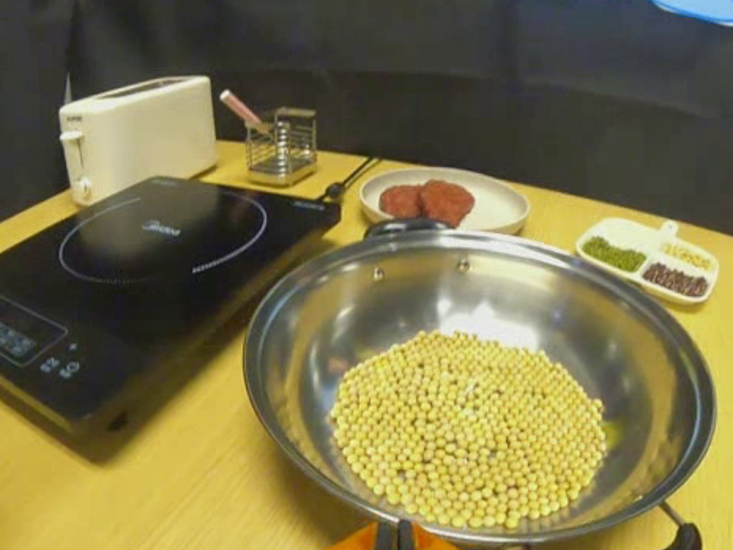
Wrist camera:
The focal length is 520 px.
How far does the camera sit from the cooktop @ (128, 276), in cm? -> The depth is 37.2 centimetres.
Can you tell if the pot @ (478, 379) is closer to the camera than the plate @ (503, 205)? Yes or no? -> Yes
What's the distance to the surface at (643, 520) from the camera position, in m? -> That's 0.231 metres.
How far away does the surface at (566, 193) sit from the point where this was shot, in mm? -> Maybe 746 millimetres.
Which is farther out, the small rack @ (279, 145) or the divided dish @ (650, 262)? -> The small rack is further away.
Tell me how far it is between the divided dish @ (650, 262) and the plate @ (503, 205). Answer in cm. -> Roughly 21.0 centimetres.
